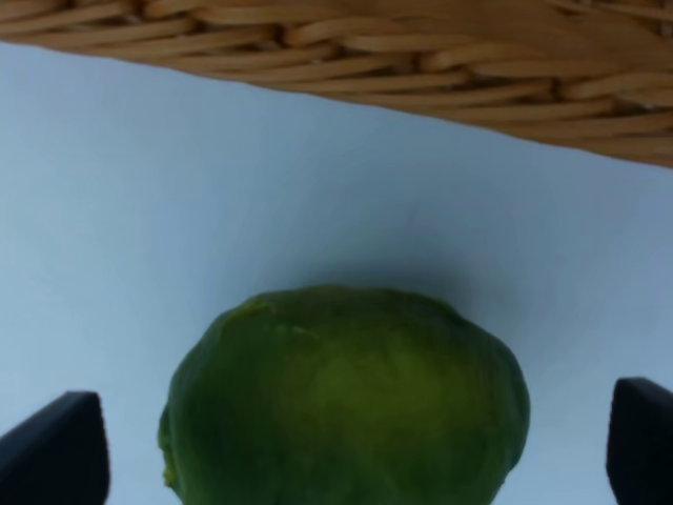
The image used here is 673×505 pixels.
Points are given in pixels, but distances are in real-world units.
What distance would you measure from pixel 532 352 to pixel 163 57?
133mm

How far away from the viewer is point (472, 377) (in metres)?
0.144

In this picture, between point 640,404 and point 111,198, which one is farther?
point 111,198

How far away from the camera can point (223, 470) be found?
13.3 centimetres

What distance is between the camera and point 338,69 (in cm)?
12.2

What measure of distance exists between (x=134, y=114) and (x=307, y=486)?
116mm

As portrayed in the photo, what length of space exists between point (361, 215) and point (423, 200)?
0.019 meters

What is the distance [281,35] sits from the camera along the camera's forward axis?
0.401ft

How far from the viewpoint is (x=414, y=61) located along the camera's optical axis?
0.123 meters

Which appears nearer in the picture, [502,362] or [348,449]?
[348,449]

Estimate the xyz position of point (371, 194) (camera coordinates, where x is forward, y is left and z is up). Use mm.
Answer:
(187, -11, 19)

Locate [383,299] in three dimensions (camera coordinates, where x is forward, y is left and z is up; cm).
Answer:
(15.5, -1.2, -1.0)

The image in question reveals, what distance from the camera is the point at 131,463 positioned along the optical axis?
194mm

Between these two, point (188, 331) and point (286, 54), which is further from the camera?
point (188, 331)

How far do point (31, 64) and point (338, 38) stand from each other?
10.7 centimetres

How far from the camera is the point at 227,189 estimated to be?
0.186 m

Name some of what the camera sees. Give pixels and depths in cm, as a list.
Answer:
- orange-tan basket (347, 53): 12.3 cm
- green fruit (343, 399): 13.3 cm

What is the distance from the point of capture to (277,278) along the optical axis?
18.9cm
